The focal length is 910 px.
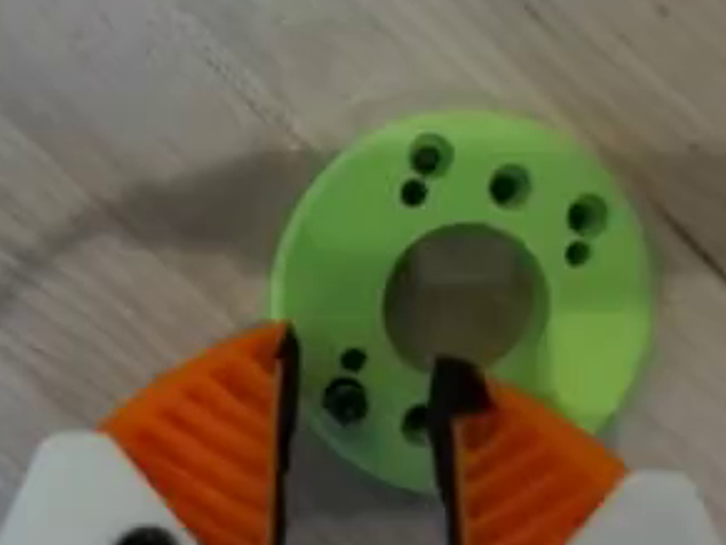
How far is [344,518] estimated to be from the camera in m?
0.225

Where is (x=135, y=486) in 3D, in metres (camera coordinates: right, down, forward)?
(-0.036, 0.034, 0.141)

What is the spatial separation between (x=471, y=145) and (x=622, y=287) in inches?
1.87

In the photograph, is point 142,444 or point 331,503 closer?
point 142,444

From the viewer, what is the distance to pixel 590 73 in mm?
225

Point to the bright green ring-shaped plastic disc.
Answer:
[463,297]

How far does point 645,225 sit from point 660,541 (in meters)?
0.107

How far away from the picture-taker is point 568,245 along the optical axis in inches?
8.31

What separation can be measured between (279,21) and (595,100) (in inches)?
3.10

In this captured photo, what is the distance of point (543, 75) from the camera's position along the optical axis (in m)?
0.224

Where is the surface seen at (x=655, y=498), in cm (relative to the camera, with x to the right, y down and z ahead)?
(4.8, 3.7, 14.7)

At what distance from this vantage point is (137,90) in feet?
0.715

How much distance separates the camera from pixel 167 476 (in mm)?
148

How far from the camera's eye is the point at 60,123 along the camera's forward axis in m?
0.217

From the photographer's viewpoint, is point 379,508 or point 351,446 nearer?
point 351,446

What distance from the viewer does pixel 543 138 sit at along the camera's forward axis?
0.205m

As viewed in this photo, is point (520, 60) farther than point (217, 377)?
Yes

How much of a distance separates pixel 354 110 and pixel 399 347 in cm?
5.8
